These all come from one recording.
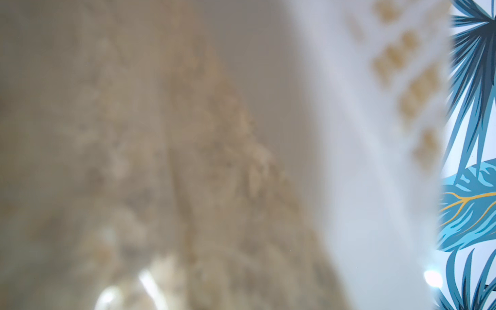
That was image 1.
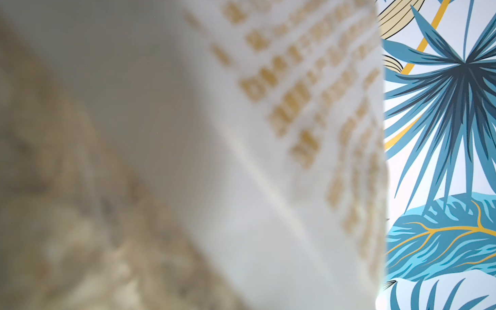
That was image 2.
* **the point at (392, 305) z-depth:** 604 millimeters.
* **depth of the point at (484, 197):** 537 millimeters.
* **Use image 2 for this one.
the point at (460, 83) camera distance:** 504 millimeters.
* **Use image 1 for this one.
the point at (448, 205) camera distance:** 550 millimeters.
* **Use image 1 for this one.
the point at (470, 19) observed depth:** 466 millimeters.
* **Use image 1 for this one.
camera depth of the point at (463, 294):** 598 millimeters.
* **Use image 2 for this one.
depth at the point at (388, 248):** 573 millimeters.
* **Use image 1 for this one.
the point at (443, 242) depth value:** 572 millimeters.
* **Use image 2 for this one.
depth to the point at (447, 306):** 593 millimeters.
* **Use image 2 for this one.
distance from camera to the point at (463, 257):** 567 millimeters.
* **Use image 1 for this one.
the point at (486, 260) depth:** 572 millimeters.
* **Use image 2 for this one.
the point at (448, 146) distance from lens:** 526 millimeters.
